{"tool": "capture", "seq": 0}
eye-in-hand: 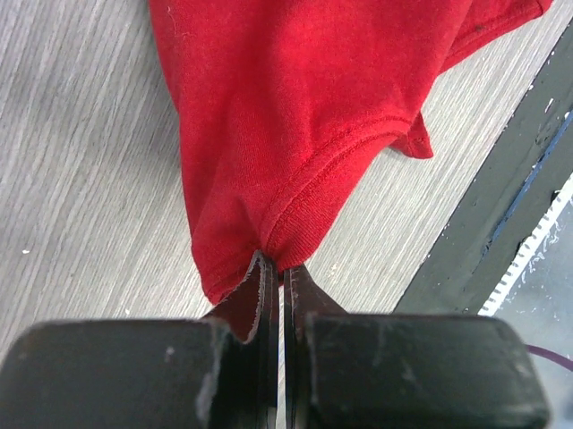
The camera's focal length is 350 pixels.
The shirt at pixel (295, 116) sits 0.160 meters from the camera.
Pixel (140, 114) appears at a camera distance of 0.207 meters.
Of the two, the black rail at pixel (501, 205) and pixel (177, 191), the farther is the black rail at pixel (501, 205).
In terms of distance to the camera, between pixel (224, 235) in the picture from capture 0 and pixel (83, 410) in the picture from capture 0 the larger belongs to pixel (224, 235) in the picture from capture 0.
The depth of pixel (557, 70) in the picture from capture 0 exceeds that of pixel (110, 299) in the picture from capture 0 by 0.061 meters.
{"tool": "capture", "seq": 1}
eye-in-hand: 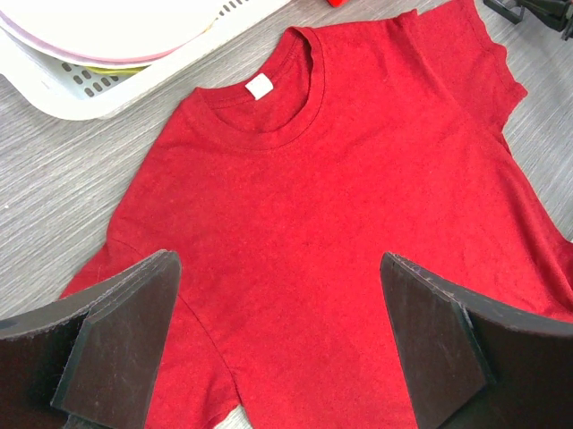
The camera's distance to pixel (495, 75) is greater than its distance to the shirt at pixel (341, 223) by 0.111 meters.
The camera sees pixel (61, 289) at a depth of 0.310 meters.
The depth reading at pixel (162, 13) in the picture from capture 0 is 0.179 meters.
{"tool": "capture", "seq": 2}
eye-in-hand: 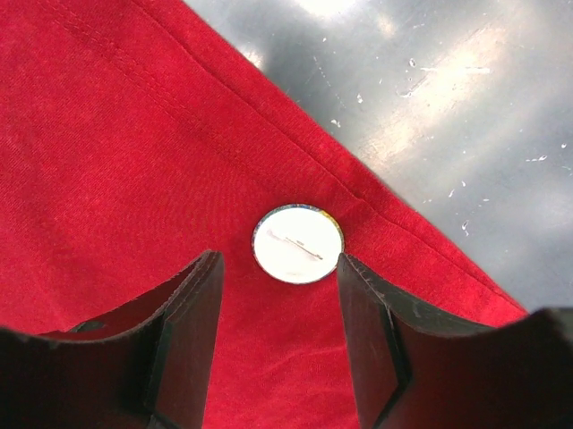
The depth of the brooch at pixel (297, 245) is 0.167 meters.
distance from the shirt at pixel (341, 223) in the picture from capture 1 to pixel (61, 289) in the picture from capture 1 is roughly 0.285 meters
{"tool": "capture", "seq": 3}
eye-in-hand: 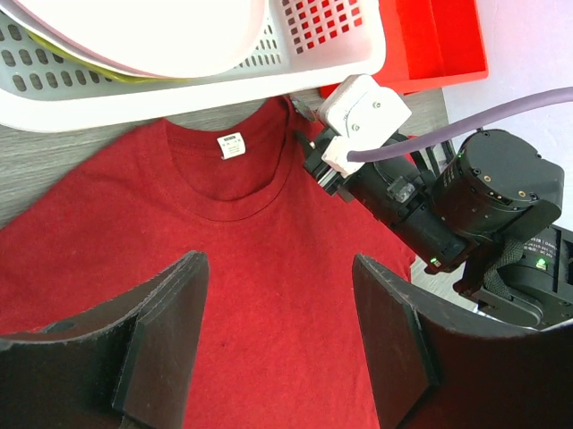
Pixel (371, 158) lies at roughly 0.230 meters from the camera.
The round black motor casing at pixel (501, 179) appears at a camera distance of 0.215 meters.
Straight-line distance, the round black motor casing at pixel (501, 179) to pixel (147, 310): 0.216 meters.
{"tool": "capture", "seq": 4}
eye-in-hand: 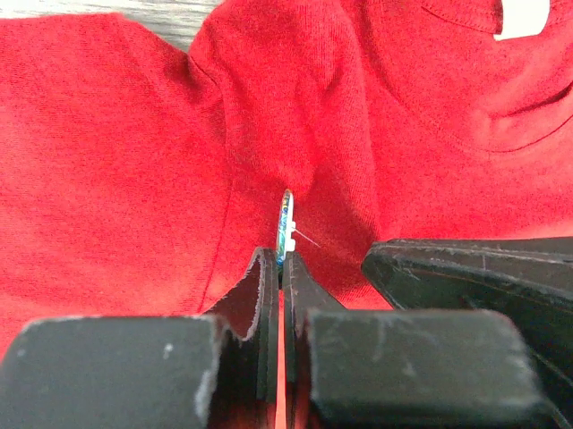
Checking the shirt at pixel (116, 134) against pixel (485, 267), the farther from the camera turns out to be the shirt at pixel (116, 134).
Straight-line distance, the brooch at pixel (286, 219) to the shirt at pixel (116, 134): 0.080 meters.
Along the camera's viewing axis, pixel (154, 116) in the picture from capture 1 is 0.360 meters out.
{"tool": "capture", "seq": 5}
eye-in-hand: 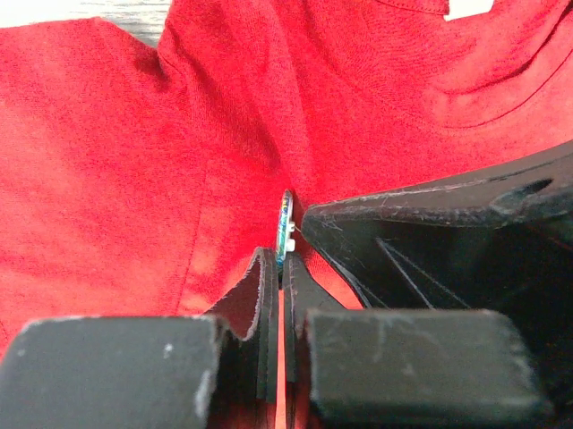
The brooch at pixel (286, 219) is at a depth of 0.130 meters.
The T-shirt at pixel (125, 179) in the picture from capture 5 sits 0.174 meters from the camera.
